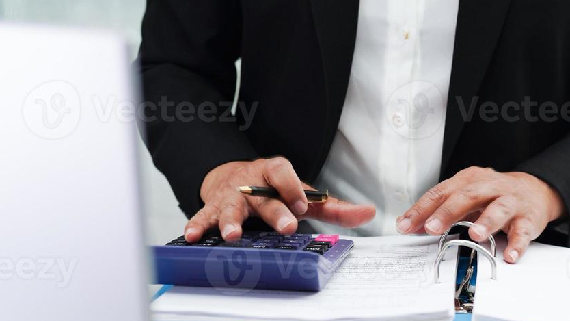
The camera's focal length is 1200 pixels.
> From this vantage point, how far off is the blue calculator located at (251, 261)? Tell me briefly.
102.5 centimeters.
